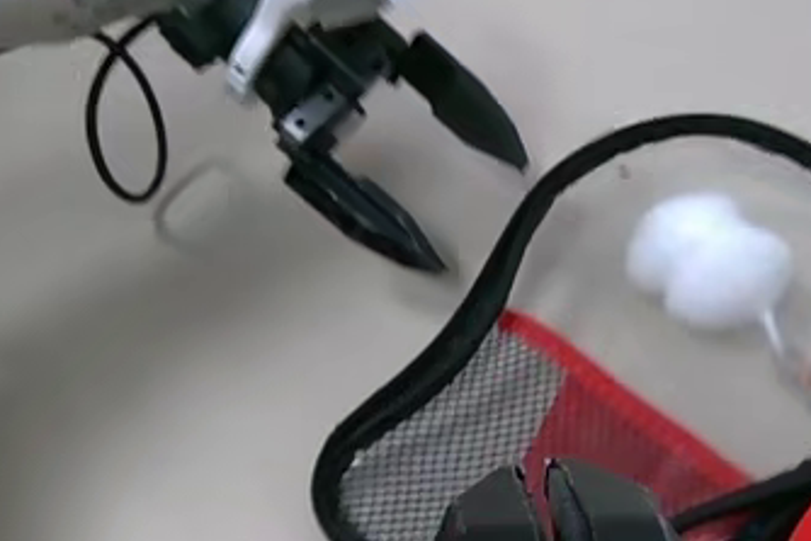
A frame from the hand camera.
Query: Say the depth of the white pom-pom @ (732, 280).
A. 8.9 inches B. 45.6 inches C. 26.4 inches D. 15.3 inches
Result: D. 15.3 inches
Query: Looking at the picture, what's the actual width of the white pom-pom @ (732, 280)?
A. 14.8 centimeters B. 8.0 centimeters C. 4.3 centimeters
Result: C. 4.3 centimeters
